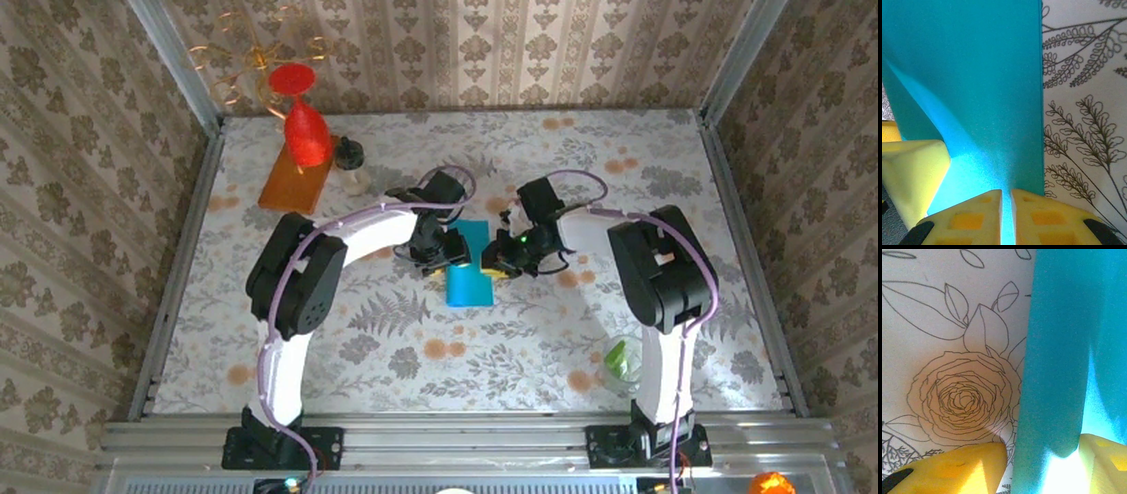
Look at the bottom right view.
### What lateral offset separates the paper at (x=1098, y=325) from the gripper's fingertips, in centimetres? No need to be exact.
Right: 2 cm

